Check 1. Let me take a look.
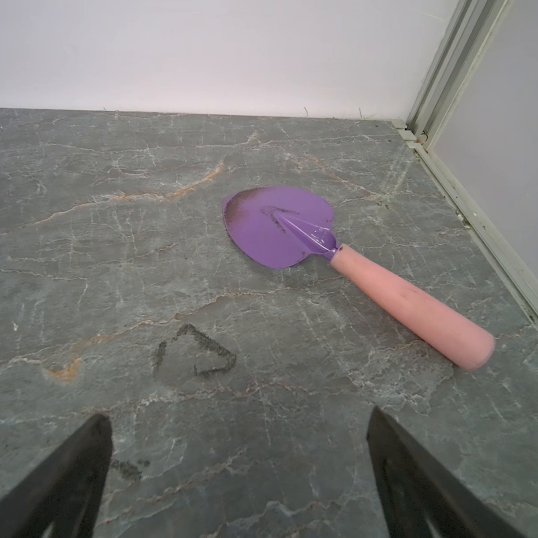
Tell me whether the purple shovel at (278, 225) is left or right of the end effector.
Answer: right
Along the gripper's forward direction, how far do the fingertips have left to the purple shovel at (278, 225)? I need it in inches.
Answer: 5.8 in
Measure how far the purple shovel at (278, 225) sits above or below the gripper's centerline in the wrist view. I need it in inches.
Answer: up: 0.3 in
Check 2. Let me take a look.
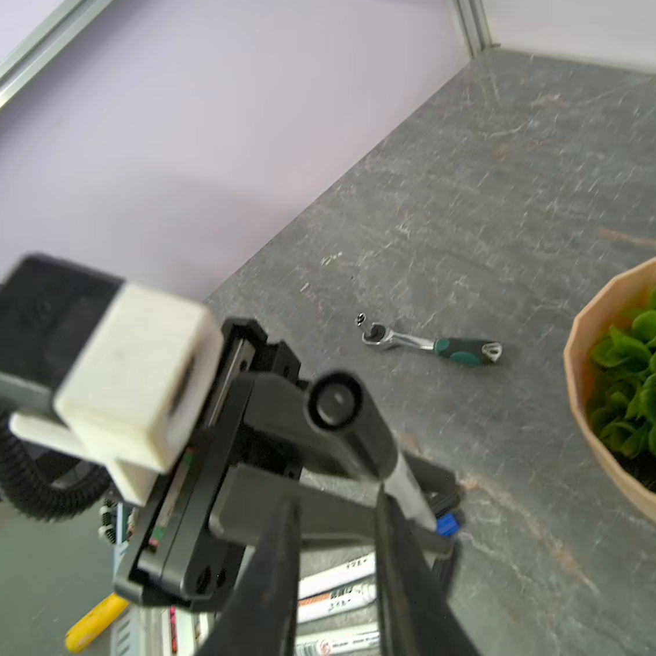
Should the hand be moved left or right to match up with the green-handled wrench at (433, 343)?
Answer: right
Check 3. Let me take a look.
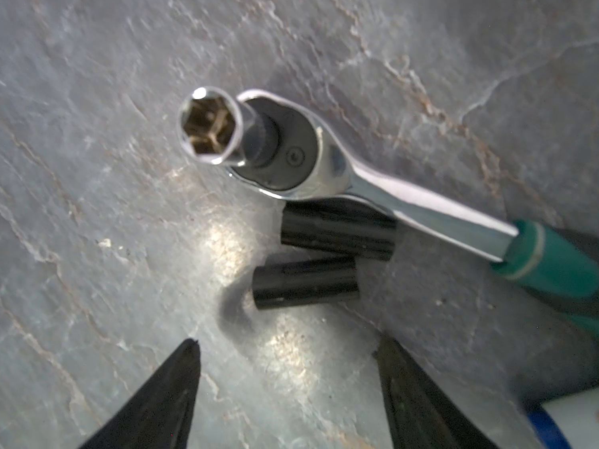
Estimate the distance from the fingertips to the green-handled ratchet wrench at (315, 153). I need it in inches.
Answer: 2.6 in
